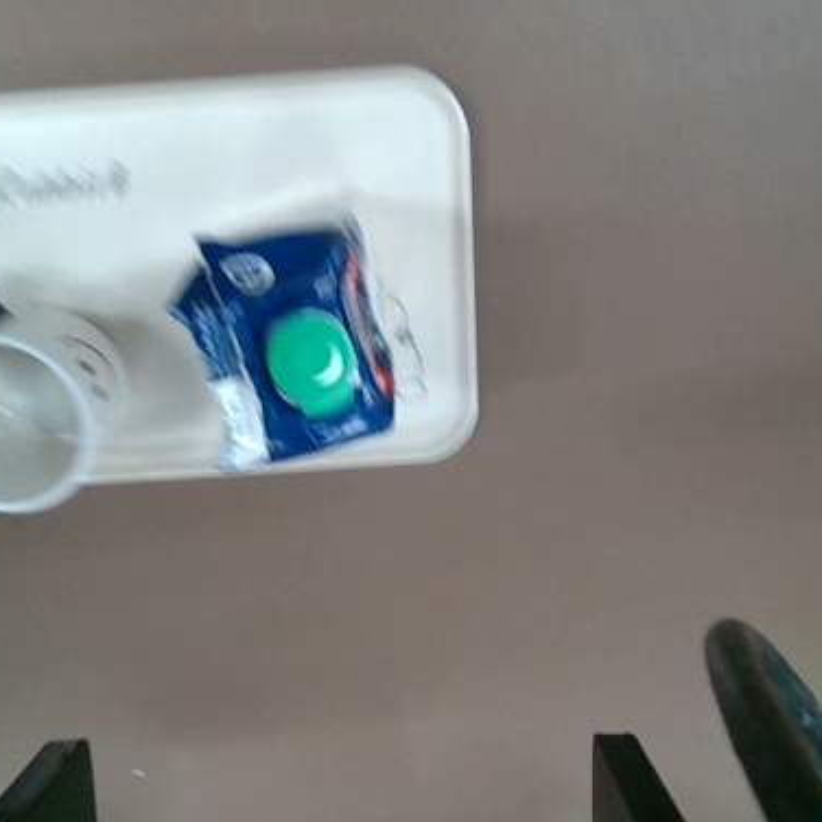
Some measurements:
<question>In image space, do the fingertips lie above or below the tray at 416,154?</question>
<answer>Below.</answer>
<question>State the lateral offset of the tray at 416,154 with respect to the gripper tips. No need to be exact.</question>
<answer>Right: 24 mm.</answer>
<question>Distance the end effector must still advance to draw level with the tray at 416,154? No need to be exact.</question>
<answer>324 mm.</answer>
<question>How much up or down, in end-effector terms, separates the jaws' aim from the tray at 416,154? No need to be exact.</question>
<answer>Up: 181 mm.</answer>
